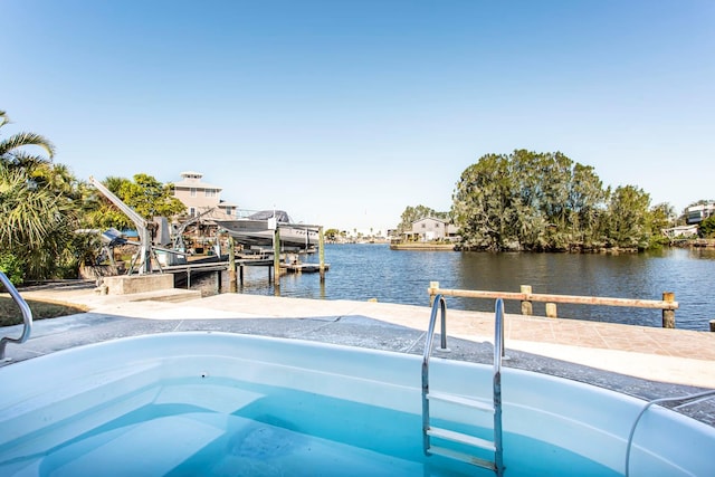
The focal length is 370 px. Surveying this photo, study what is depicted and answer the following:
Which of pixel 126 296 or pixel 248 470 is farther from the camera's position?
pixel 126 296

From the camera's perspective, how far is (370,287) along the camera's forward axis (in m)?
20.0

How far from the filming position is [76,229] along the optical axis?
10273 millimetres

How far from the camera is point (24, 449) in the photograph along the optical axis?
3.03 m

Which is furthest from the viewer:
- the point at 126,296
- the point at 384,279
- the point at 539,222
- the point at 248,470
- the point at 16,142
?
the point at 539,222

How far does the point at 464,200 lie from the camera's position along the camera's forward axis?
50312 millimetres

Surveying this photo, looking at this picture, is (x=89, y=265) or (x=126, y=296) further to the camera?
(x=89, y=265)

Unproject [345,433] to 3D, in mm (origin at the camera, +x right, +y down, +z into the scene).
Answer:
(-109, 1823, 3404)

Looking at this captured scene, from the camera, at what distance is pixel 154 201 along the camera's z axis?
35.8 m

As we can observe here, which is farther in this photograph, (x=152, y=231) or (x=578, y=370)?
(x=152, y=231)

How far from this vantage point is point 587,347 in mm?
4117

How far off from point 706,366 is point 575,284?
17.7 meters

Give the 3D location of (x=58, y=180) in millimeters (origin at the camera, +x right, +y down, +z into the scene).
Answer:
(-10472, -2036, 12797)

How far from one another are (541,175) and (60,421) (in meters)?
51.1

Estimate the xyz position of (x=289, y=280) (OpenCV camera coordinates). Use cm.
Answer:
(-426, 268, 2303)

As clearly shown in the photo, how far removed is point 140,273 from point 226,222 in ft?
47.4

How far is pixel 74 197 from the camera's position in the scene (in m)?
12.6

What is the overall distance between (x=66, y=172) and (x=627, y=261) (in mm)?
38554

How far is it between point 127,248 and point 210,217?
1133 cm

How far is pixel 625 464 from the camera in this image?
2.47m

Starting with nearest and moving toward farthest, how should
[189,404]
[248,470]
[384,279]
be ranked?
[248,470] → [189,404] → [384,279]

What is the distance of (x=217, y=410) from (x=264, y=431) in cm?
71

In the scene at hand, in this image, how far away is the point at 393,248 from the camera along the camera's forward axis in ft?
225
